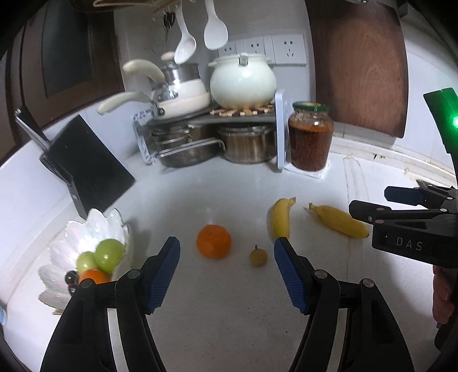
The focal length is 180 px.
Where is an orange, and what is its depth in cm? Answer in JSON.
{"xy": [213, 240], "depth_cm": 21.1}
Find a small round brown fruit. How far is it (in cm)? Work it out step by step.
Pixel: (258, 256)
Endpoints: (252, 266), (263, 249)
Size in the image = √((263 − 252)² + (266 − 249)²) = 20 px
True size ≈ 2.4 cm
Depth = focal length × true size ÷ size in the image = 180 × 2.4 ÷ 20 = 21.6 cm
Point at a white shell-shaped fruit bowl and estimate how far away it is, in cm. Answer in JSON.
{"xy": [83, 237], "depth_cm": 23.0}
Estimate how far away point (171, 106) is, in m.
0.374
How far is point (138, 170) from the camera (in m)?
0.504
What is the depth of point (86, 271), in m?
0.161
